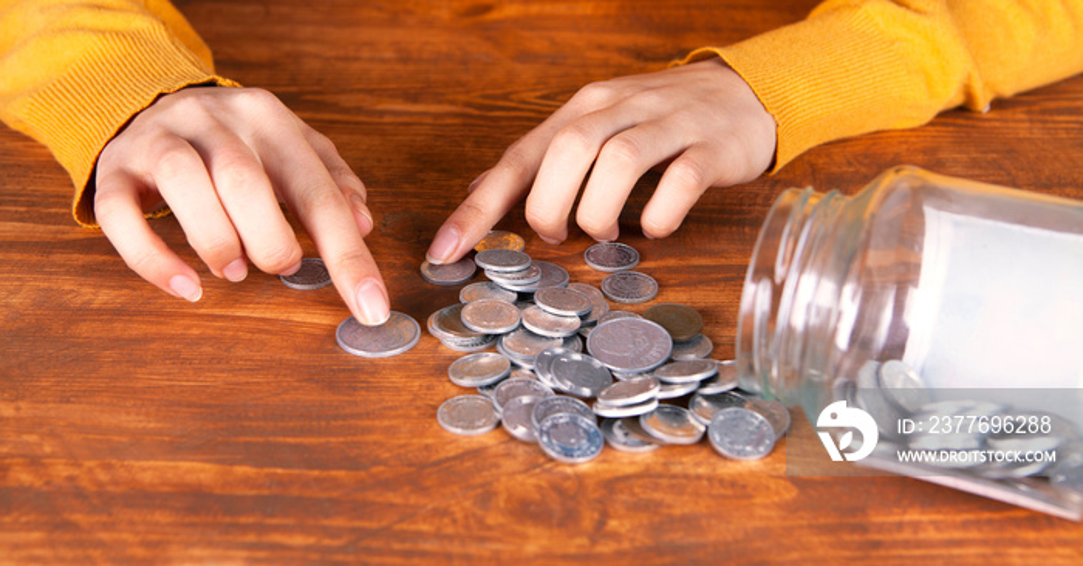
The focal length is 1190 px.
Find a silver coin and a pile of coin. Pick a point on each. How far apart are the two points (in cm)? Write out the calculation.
Silver coin: at (378, 336), depth ≈ 59.6 cm
Pile of coin: at (588, 359), depth ≈ 57.6 cm
Offset across the image ≈ 10.5 cm
Depth offset = 59.6 - 57.6 = 2.0 cm
Distance = √(offset across the image² + depth offset²) = √(10.5² + 2.0²) = 10.7 cm
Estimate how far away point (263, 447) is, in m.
0.53
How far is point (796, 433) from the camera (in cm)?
54.2
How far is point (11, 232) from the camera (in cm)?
68.1
